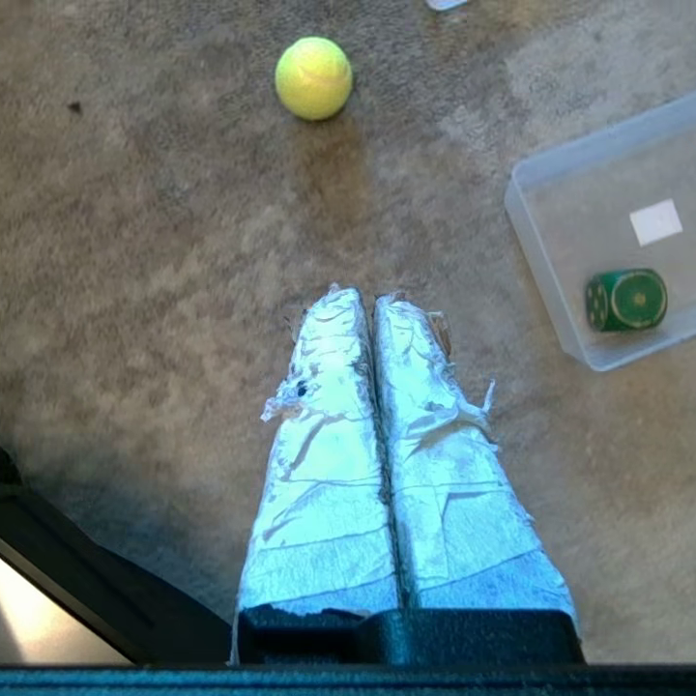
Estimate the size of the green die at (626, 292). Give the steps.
True size ≈ 4.9 cm
Endpoints: (626, 270), (626, 331)
Size in pixels = 331 − 270 = 61 px
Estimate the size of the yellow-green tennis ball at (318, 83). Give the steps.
True size ≈ 6.5 cm
Endpoints: (285, 50), (342, 107)
Size in pixels = √((342 − 285)² + (107 − 50)²) = 81 px
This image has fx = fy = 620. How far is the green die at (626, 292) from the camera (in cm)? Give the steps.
Distance = focal length × true size / size in pixels = 620 × 4.9 / 61 = 49.8 cm
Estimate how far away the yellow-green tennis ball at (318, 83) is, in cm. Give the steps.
Distance = focal length × true size / size in pixels = 620 × 6.5 / 81 = 49.8 cm
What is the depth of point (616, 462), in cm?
55.7
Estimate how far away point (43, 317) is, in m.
0.580
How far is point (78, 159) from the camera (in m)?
0.576
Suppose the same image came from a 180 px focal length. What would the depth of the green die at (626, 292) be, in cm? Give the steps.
Distance = focal length × true size / size in pixels = 180 × 4.9 / 61 = 14.5 cm
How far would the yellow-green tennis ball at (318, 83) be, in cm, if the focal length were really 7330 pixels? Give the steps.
Distance = focal length × true size / size in pixels = 7330 × 6.5 / 81 = 588.2 cm
